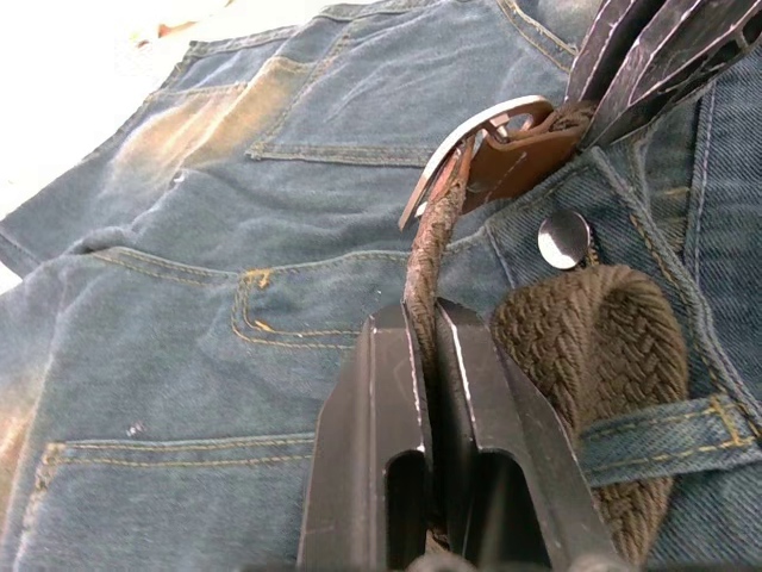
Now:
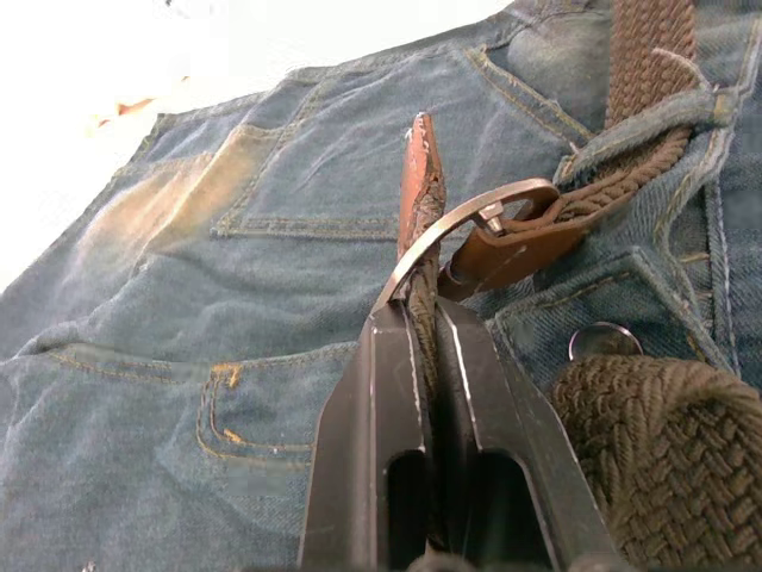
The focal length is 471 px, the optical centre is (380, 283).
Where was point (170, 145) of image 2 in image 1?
[203, 74]
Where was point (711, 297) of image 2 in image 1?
[687, 223]
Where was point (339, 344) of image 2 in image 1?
[361, 252]
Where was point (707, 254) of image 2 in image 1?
[690, 188]
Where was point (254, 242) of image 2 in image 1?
[286, 165]
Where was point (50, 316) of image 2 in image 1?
[87, 225]
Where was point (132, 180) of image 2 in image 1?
[164, 105]
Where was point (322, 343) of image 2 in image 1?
[345, 252]
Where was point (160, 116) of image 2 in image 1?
[192, 43]
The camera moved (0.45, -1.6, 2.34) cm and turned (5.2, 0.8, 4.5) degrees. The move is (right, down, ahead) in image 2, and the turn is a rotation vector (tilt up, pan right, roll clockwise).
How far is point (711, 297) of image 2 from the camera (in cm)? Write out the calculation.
Match in image 1: (687, 223)
Lens distortion: small
Corrected for the turn = (687, 223) rotated by (-5.2, -0.8, -4.5) degrees = (671, 243)
Disparity in y = 243 − 297 = -54 px
Pixels from centre = 243 − 283 = -40 px
Depth = (focal length × move down − pixels from centre × move ahead) / disparity = (471 × (-1.6) − (-40) × 2.34) / (-54) = (-753.6 − (-93.6)) / (-54) = -660 / (-54) = 12.2 cm
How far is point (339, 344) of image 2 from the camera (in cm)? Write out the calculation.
Match in image 1: (361, 252)
Lens distortion: small
Corrected for the turn = (361, 252) rotated by (-5.2, -0.8, -4.5) degrees = (354, 297)
Disparity in y = 297 − 344 = -47 px
Pixels from centre = 297 − 283 = 14 px
Depth = (focal length × move down − pixels from centre × move ahead) / disparity = (471 × (-1.6) − 14 × 2.34) / (-47) = (-753.6 − 32.76) / (-47) = -786.36 / (-47) = 16.7 cm
